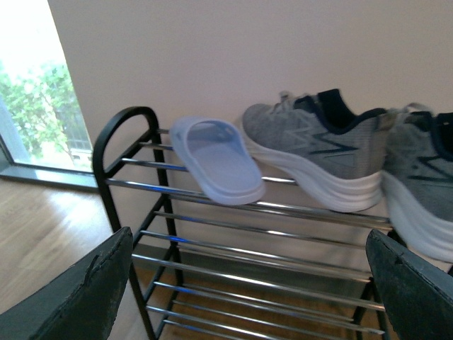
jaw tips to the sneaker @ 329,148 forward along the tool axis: 21.7 centimetres
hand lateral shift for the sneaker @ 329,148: 10.8 centimetres right
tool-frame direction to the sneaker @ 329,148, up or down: down
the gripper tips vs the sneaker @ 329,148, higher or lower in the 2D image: lower
